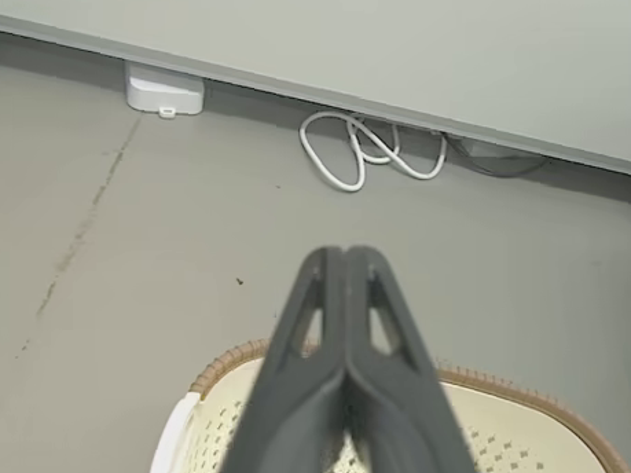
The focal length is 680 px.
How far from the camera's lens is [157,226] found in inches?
28.53

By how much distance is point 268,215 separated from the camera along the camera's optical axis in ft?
2.545

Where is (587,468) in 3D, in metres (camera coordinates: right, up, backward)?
(0.186, -0.158, -0.449)

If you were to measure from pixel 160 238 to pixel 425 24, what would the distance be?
1.276 feet

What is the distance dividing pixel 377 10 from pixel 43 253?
0.446 meters

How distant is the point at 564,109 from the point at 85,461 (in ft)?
2.220

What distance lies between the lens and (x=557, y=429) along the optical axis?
462 millimetres

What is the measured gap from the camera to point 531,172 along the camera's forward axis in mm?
965

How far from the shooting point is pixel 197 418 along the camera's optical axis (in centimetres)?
41.4

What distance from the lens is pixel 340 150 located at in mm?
893

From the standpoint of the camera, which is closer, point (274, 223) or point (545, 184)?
point (274, 223)

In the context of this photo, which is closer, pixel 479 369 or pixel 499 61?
pixel 479 369

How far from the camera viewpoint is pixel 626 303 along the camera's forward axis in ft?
2.635

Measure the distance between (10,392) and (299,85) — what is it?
481 mm

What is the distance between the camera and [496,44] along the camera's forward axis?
787mm

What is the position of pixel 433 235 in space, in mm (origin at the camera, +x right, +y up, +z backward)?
(145, 2, -812)

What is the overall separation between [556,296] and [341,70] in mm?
377

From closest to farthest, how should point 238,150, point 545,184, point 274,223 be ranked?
point 274,223
point 238,150
point 545,184

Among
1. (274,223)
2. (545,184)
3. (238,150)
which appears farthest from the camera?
(545,184)

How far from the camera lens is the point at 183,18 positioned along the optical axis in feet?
2.586

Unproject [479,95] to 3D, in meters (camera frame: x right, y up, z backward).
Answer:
(0.209, 0.181, -0.838)

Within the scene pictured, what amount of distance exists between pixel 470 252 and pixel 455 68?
0.746 feet
